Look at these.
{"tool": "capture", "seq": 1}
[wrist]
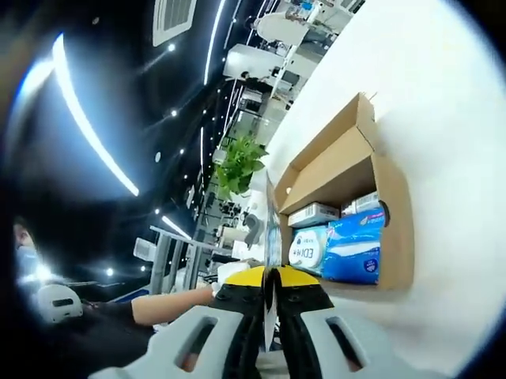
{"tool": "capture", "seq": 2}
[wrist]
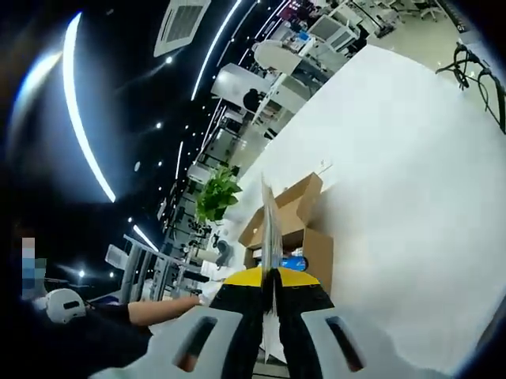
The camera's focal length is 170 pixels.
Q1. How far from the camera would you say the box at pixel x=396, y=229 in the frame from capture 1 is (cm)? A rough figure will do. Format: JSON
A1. {"value_cm": 13}

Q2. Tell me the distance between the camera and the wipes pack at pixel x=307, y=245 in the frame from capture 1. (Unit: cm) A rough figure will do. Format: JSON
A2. {"value_cm": 30}

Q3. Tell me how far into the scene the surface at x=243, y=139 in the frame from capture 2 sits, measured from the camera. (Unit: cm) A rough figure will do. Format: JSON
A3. {"value_cm": 549}

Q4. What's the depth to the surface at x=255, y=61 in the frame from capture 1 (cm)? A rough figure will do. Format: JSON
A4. {"value_cm": 403}

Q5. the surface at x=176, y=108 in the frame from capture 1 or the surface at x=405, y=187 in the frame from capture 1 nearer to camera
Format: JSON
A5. {"value": "surface at x=405, y=187 in the frame from capture 1"}

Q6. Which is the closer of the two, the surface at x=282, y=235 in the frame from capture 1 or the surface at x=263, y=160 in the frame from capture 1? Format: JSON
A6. {"value": "surface at x=282, y=235 in the frame from capture 1"}

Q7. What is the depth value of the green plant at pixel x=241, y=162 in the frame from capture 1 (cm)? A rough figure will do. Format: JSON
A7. {"value_cm": 80}

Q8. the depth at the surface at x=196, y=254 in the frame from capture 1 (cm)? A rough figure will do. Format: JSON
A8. {"value_cm": 263}

